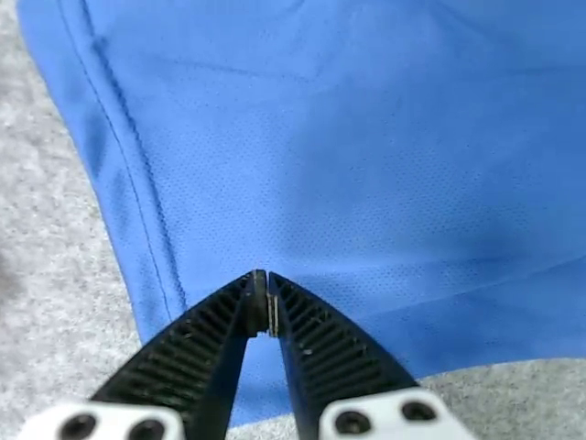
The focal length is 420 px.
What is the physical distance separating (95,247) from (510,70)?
154 millimetres

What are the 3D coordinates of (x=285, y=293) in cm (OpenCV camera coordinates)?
(0.1, 2.3, 11.9)

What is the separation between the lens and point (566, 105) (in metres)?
0.137

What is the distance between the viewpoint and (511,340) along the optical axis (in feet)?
0.547

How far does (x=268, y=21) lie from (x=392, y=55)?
40 millimetres

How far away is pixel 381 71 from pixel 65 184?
0.371 ft

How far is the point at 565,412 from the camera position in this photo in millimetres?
180

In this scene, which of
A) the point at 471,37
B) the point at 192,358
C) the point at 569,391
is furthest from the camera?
the point at 569,391

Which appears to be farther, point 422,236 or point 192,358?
point 422,236

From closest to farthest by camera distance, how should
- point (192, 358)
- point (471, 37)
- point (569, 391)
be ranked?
1. point (192, 358)
2. point (471, 37)
3. point (569, 391)

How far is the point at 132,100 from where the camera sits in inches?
5.34

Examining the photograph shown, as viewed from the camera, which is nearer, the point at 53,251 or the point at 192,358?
the point at 192,358

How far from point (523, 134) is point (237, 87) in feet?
0.316

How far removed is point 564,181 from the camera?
14.5 cm

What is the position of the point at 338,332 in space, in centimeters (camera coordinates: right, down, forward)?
(1.4, 2.8, 9.9)

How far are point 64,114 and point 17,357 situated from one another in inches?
4.08

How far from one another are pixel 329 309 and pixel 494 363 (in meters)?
0.104

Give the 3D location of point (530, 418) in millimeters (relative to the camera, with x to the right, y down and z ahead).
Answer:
(108, 88, 180)

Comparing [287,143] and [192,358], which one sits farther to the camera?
[287,143]

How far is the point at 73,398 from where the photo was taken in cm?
17.6

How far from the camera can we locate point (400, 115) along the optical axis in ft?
0.452

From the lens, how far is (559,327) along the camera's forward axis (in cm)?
16.4

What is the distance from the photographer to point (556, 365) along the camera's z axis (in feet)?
0.561
